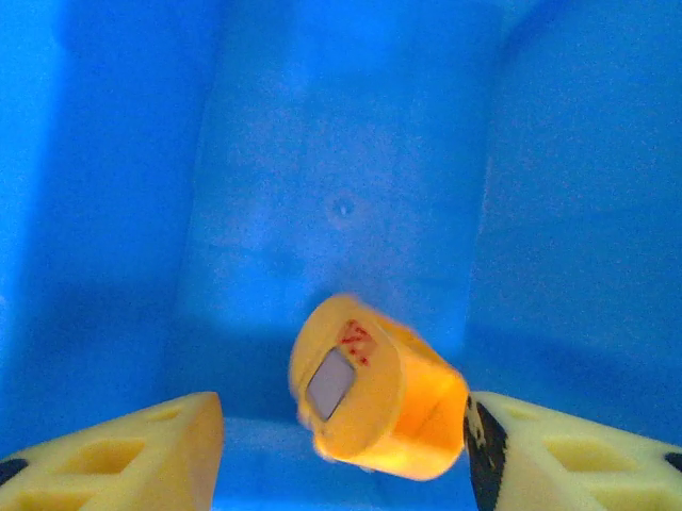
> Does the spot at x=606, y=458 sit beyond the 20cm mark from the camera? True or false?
False
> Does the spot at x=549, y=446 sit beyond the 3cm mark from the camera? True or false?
True
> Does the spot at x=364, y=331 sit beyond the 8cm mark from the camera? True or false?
True
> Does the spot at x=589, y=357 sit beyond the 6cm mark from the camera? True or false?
True
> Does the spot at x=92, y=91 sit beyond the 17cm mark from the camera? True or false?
False
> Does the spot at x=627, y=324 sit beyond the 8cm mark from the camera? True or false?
True
